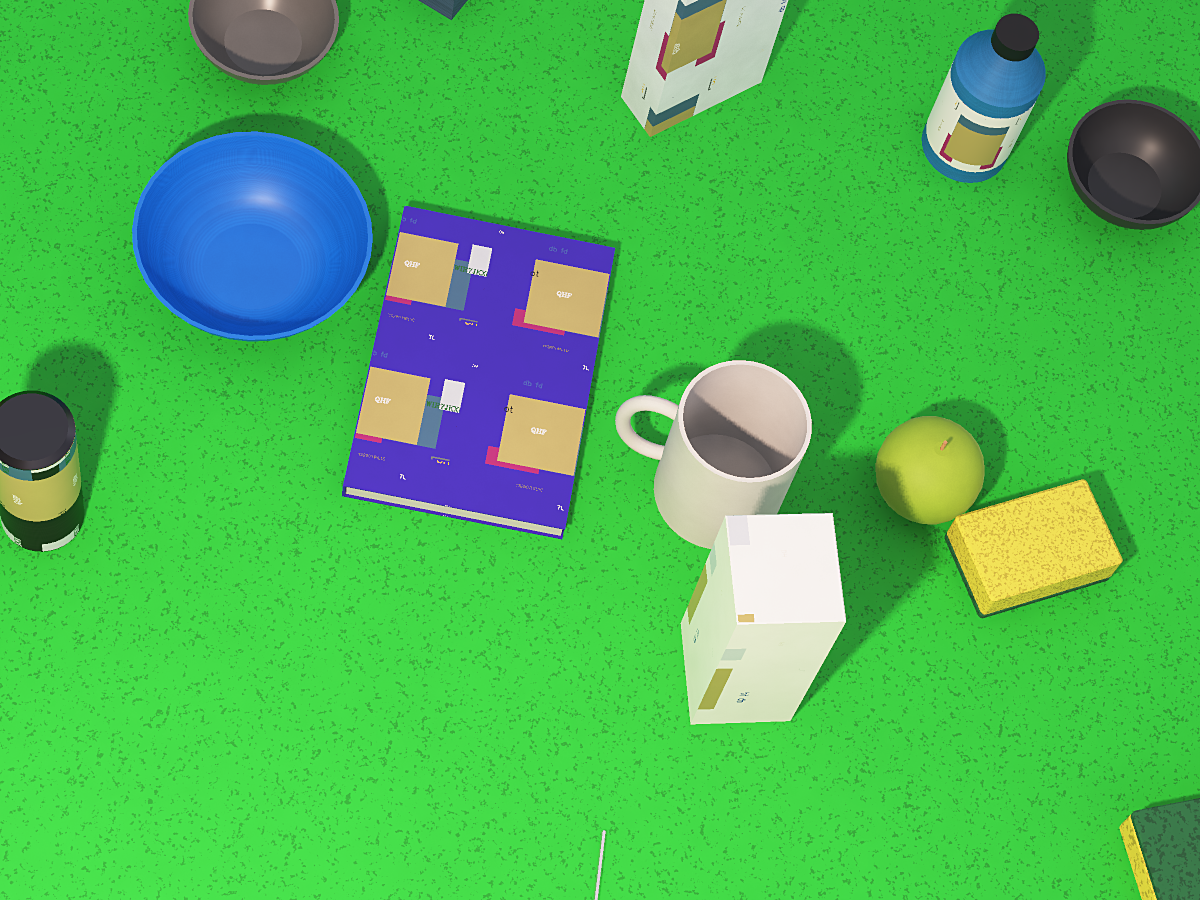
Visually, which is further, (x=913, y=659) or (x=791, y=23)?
(x=791, y=23)

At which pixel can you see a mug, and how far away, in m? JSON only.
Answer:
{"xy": [731, 437], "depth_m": 1.851}

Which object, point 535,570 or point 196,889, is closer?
point 196,889

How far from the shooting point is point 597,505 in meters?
1.822

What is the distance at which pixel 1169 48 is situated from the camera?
6.691 feet

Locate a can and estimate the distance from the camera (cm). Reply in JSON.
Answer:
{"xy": [39, 472], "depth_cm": 164.7}

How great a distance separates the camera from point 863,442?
1867 millimetres

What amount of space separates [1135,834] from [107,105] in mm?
852

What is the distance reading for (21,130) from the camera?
1.888 metres

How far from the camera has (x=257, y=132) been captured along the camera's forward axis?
1854 mm

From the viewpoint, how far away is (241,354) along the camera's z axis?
183.6 centimetres

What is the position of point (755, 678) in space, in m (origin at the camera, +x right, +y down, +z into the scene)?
(0.096, 0.141, 1.694)

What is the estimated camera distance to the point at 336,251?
1.859 m

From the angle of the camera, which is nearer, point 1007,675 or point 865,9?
point 1007,675

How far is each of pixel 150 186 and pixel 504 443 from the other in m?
0.292

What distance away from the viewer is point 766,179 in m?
1.947

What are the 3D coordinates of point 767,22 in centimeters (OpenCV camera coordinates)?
(11.6, -29.6, 189.8)

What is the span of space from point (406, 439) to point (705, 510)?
0.204 meters

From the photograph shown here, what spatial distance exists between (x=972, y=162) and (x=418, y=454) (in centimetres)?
45.7
